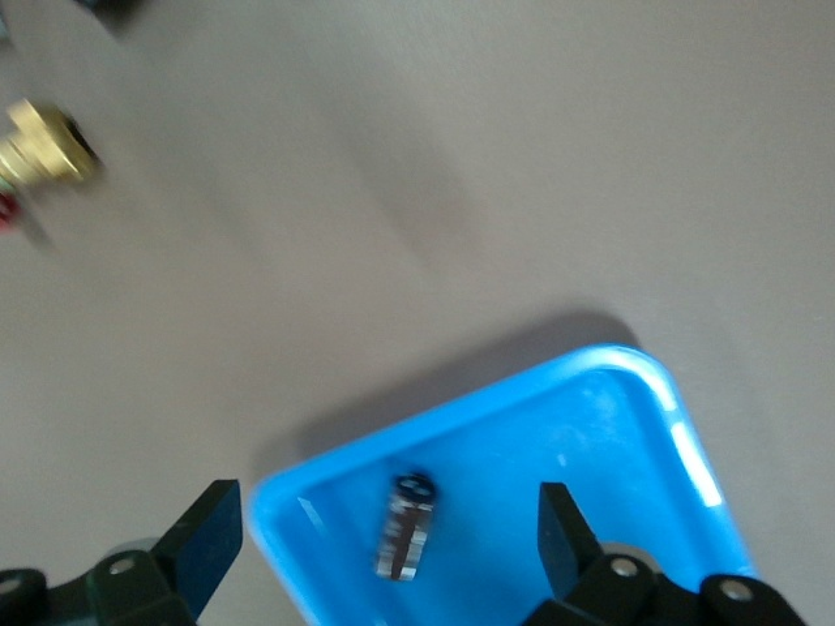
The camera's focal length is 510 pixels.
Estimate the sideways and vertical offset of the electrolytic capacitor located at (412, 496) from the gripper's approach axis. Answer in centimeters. 0.5 cm to the right, 5.5 cm down
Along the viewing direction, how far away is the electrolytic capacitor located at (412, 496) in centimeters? 29.9 cm
